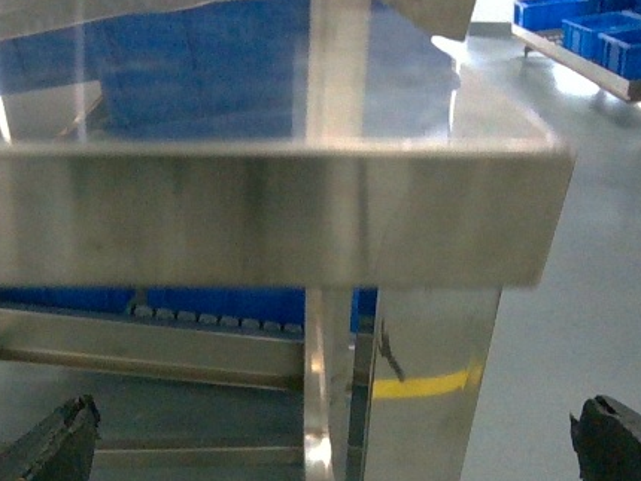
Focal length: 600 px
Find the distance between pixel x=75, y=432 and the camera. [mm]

90 millimeters

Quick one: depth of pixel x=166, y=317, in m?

0.958 meters

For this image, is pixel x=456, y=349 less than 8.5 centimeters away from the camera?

Nope

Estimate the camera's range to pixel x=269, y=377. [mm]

992 millimeters

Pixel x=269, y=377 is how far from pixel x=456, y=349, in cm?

82.1 centimeters

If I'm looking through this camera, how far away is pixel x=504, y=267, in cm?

18.6 centimeters

